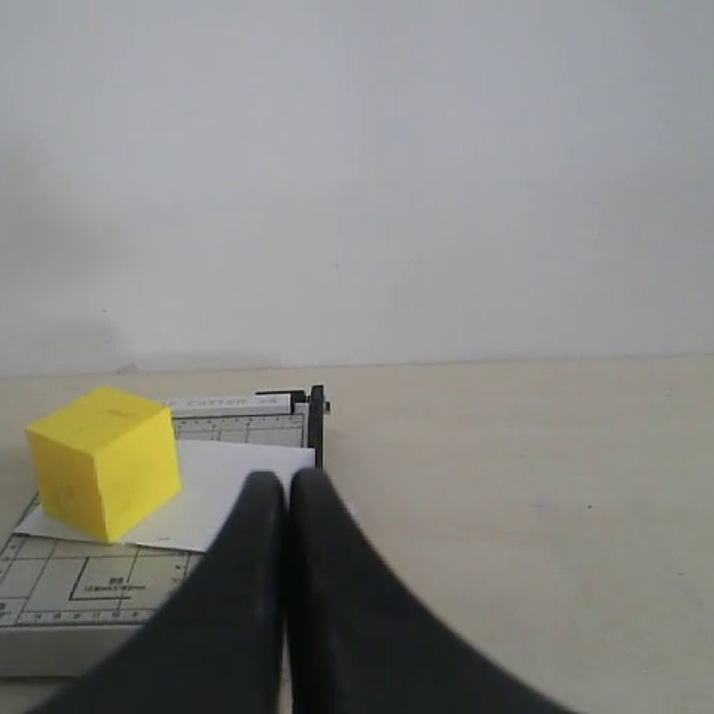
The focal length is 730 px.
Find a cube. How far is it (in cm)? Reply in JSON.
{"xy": [104, 449], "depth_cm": 40.5}
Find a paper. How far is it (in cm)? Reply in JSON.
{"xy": [213, 467], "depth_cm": 48.5}
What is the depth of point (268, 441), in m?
0.513
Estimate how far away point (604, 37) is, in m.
0.575
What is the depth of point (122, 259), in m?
0.672
